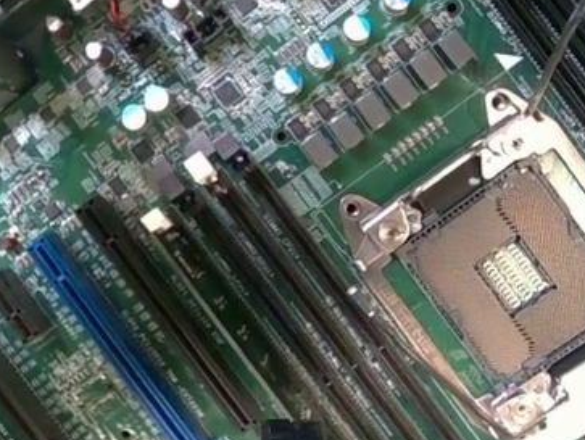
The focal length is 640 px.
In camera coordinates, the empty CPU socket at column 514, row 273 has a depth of 0.208 meters.
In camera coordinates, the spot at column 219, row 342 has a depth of 0.211 meters.
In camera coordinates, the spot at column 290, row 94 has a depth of 0.199 meters.
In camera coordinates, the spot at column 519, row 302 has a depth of 0.209 meters.
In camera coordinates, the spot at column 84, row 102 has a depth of 0.204 meters.
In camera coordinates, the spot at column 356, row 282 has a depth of 0.210 meters.
